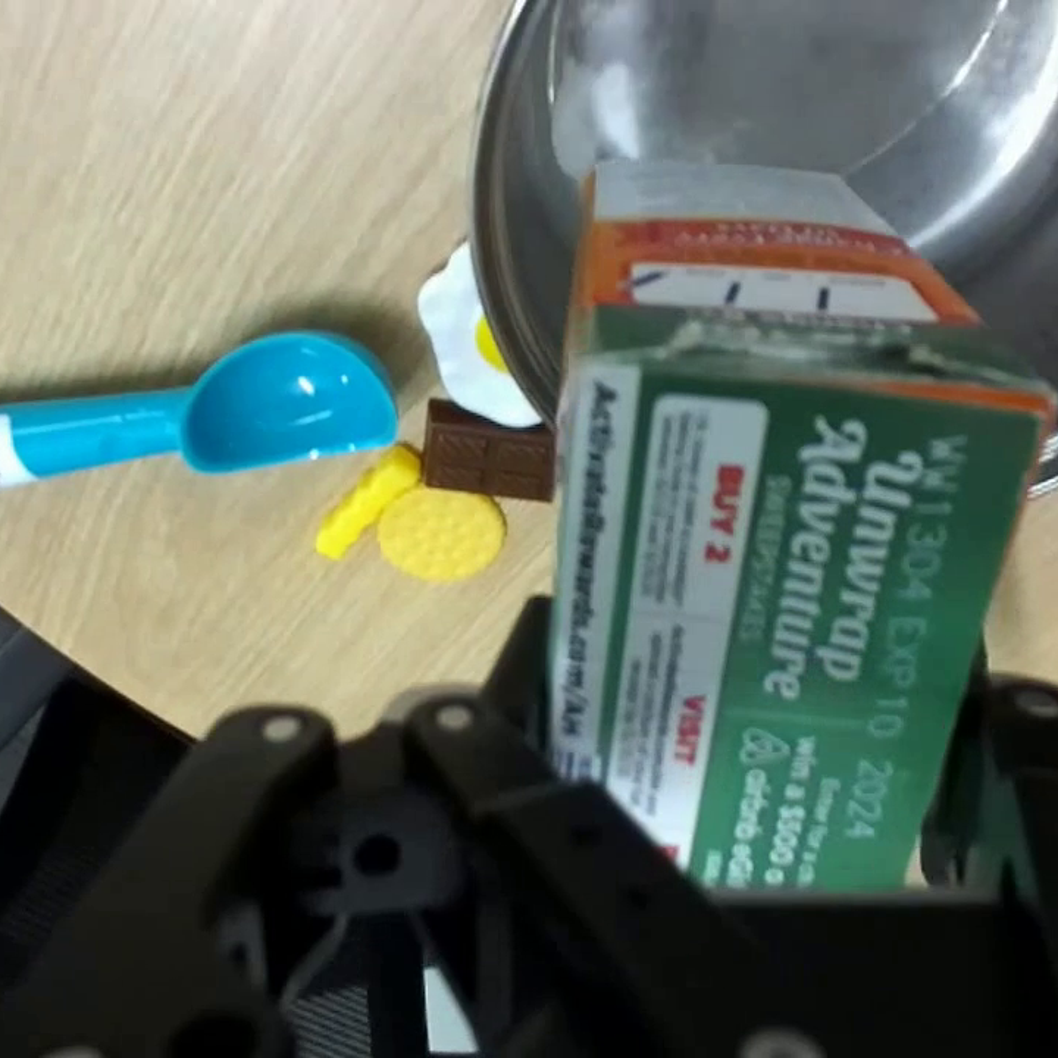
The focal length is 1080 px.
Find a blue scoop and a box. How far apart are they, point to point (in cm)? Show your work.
Blue scoop: at (147, 426), depth ~ 34.7 cm
Box: at (791, 589), depth ~ 11.8 cm
Offset across the image ~ 15.2 cm
Depth offset = 34.7 - 11.8 = 22.9 cm
Distance = sqrt(offset across the image**2 + depth offset**2) = sqrt(15.2**2 + 22.9**2) = 27.5 cm
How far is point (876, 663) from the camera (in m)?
0.123
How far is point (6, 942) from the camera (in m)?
0.716
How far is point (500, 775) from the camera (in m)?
0.111
